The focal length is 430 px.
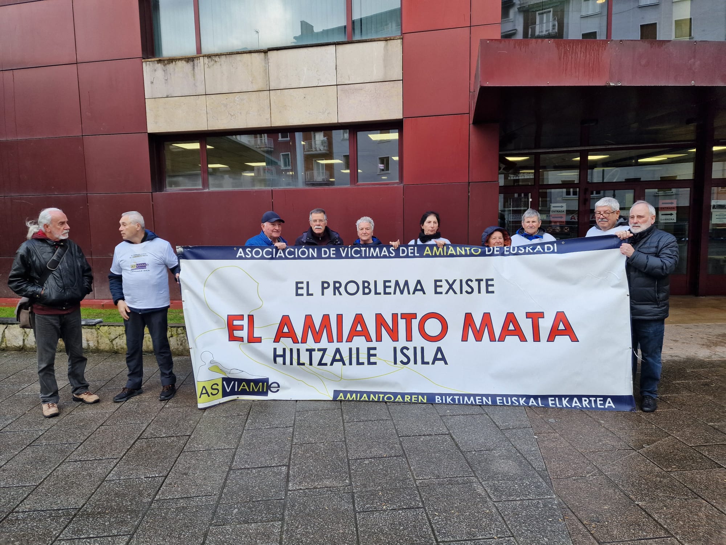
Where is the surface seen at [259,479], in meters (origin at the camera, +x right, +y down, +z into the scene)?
(-0.73, 1.45, 3.02)

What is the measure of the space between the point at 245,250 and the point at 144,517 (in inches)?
94.0

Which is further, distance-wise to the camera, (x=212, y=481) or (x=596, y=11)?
(x=596, y=11)

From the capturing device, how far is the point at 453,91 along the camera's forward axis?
7.35 meters

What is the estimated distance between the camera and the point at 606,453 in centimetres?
325

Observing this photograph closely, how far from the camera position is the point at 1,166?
889cm

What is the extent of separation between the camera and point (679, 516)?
2.55 meters

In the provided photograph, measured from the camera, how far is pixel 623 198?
9.43 meters

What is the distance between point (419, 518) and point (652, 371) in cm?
277

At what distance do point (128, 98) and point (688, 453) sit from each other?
9.91m

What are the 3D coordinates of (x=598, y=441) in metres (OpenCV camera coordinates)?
(1.87, 1.34, 3.43)

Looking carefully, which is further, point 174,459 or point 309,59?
point 309,59

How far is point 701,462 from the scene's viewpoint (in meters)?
3.12

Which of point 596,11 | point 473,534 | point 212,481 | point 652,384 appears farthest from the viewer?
point 596,11

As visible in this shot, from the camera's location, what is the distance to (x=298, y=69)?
7910 mm

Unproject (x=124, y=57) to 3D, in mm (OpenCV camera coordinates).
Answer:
(-4601, -4145, 8297)

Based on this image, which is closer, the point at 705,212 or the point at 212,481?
the point at 212,481

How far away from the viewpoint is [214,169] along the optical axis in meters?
8.68

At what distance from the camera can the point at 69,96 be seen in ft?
27.9

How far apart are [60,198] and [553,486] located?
987 cm

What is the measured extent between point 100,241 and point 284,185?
12.8 ft

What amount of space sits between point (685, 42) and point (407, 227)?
15.0 feet

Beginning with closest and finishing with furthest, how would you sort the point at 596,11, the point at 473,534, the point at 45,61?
the point at 473,534 < the point at 596,11 < the point at 45,61
